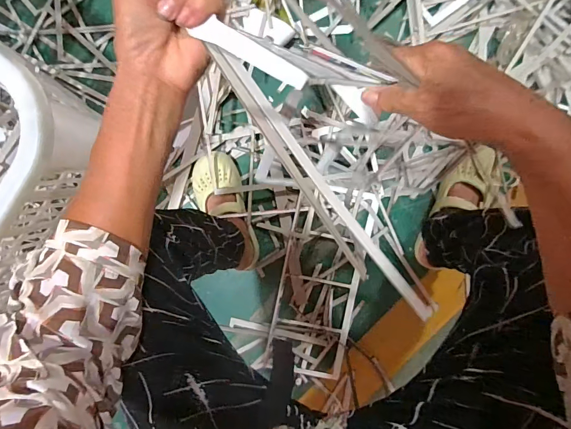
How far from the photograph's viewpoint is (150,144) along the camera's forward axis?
0.876ft

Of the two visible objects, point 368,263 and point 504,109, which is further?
point 368,263

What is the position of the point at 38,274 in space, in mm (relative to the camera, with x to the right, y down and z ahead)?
(-180, 43, 250)

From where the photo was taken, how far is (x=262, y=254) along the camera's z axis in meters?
0.790

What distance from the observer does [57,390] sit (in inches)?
8.45

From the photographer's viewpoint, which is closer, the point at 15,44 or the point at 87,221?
the point at 87,221

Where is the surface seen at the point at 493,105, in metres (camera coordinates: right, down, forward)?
(0.135, -0.071, 0.246)

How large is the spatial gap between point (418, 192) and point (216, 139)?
42.5 cm

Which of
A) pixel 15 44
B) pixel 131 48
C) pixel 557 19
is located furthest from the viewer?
pixel 15 44

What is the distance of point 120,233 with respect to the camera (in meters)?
0.265

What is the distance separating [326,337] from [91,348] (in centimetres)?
59.2

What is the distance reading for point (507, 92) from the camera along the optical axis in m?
0.247

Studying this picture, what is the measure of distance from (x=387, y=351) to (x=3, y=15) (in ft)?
3.683

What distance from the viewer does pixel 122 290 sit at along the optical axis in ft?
0.881

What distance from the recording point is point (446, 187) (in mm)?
708

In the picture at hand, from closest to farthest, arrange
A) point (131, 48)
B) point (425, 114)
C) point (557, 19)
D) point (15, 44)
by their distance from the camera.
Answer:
point (131, 48)
point (425, 114)
point (557, 19)
point (15, 44)

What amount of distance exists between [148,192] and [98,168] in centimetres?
4.0

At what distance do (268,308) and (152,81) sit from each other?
60.6cm

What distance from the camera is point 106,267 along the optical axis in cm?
25.8

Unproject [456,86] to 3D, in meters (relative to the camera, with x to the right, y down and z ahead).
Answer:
(0.115, -0.087, 0.254)

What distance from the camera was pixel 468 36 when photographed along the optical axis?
72.8 centimetres

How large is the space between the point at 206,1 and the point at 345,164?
1.692 ft

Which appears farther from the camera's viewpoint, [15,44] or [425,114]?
[15,44]
